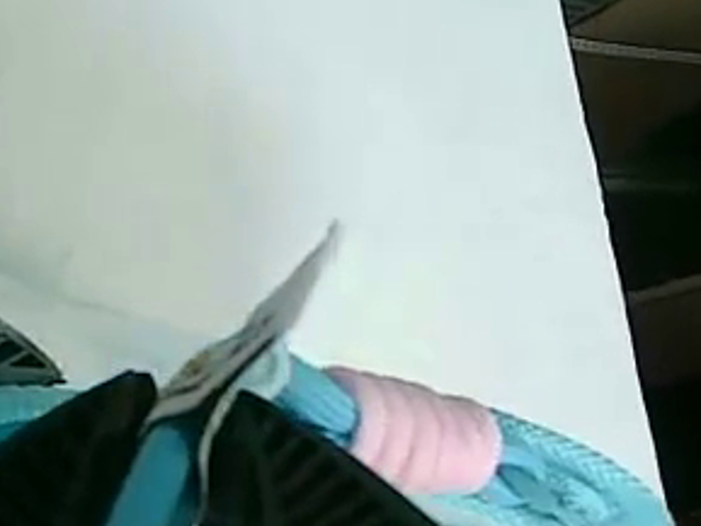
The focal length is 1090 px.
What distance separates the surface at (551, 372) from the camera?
0.512 meters
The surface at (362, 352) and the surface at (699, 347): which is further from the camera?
the surface at (699, 347)
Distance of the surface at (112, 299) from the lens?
0.384 meters
